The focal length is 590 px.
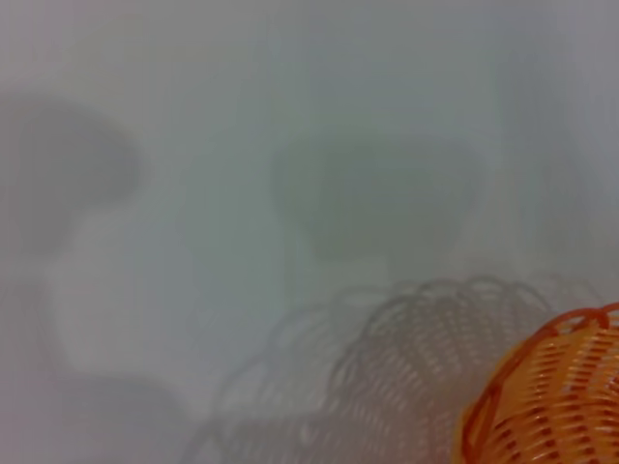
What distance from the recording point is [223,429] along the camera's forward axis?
200 millimetres

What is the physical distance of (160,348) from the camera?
0.634ft

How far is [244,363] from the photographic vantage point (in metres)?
0.208

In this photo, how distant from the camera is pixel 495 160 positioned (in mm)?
305

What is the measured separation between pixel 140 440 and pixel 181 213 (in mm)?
75

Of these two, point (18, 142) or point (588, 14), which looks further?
point (588, 14)

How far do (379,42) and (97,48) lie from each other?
0.132m

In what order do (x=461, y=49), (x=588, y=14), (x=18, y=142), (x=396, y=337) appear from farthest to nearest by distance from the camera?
(x=588, y=14) → (x=461, y=49) → (x=396, y=337) → (x=18, y=142)

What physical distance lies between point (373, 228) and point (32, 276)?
135 mm

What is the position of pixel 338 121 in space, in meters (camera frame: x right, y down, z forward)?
(0.016, -0.049, 0.254)

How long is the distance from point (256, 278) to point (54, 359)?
0.073m

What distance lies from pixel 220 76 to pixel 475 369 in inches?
6.65

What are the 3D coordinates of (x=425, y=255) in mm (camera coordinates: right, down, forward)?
(55, 10, 266)

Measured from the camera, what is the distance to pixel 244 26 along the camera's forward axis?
0.236 metres

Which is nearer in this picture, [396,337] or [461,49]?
[396,337]

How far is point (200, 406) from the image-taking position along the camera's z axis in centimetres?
19.7

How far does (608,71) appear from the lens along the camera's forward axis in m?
0.384

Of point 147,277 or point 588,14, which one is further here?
point 588,14

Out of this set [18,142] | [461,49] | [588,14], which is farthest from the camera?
[588,14]

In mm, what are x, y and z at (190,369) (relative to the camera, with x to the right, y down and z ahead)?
(-38, 45, 197)

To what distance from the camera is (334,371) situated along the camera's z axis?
0.747 feet

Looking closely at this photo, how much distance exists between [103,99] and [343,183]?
0.330 ft

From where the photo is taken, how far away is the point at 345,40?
26.5cm
